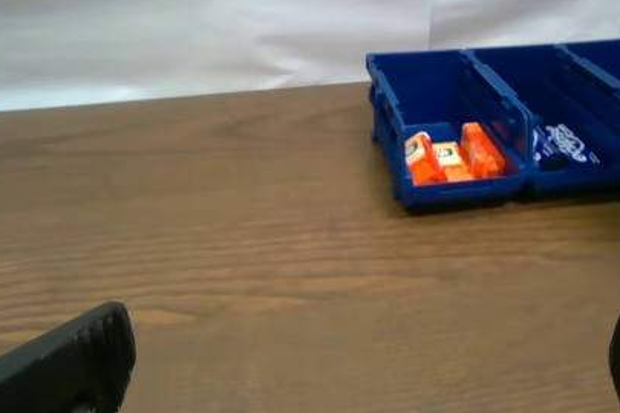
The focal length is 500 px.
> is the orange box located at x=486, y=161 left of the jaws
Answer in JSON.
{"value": false}
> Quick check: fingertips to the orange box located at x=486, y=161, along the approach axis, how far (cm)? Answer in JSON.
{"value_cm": 29.6}
